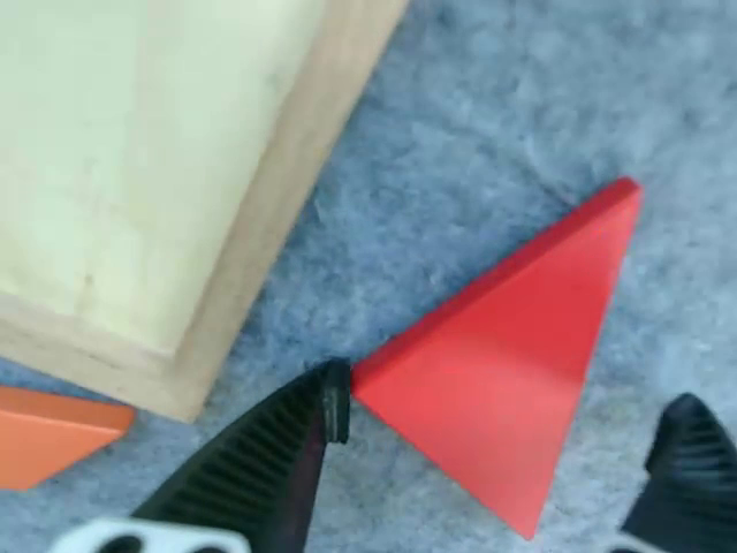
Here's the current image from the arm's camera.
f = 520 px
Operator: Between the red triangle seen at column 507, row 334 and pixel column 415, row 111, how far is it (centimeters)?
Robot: 4.6 centimeters
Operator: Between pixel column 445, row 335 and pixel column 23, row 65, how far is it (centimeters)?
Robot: 8.7 centimeters
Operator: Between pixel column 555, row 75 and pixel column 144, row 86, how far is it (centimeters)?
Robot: 6.9 centimeters
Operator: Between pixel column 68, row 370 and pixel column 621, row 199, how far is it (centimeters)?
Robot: 11.3 centimeters
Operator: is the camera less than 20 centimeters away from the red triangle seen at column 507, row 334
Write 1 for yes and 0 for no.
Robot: 1
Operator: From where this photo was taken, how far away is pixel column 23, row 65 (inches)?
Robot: 3.4 inches
